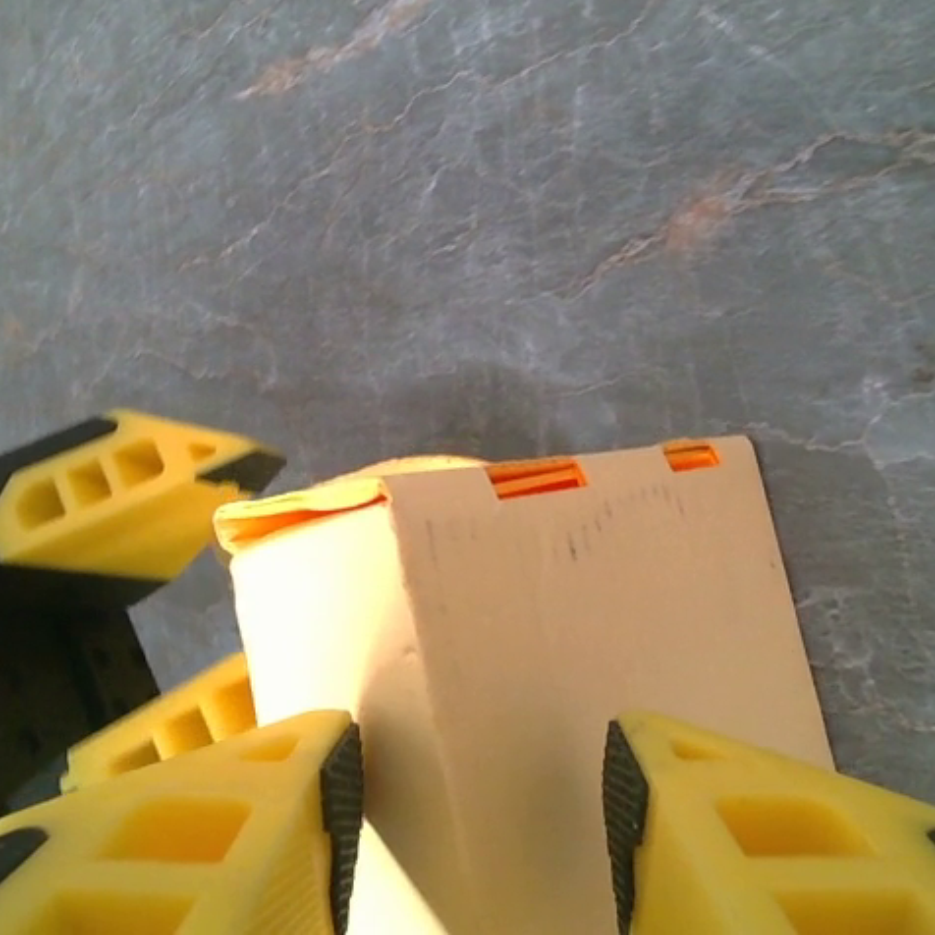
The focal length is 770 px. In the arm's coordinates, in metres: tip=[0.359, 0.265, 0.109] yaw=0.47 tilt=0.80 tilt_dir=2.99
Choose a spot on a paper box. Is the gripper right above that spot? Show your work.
Paper box: at (486, 609)
Where the gripper would land: (486, 746)
Offset right in the image ~ -0.002 m
Offset up in the image ~ 0.016 m
Image right, in the arm's axes = (cos(yaw), sin(yaw)) = (cos(0.47), sin(0.47)) = (0.892, 0.453)
Image up, in the arm's axes = (-sin(yaw), cos(yaw)) = (-0.453, 0.892)
Move = offset right * image right + offset up * image up = -0.002 * (0.892, 0.453) + 0.016 * (-0.453, 0.892) = (-0.009, 0.013) m
Goal = tip + move = (0.359, 0.265) + (-0.009, 0.013) = (0.350, 0.278) m
Length of the move = sqrt((-0.009)**2 + 0.013**2) = 0.016 m
Lined up (within 0.02 m)? 0.016 < 0.02, so yes
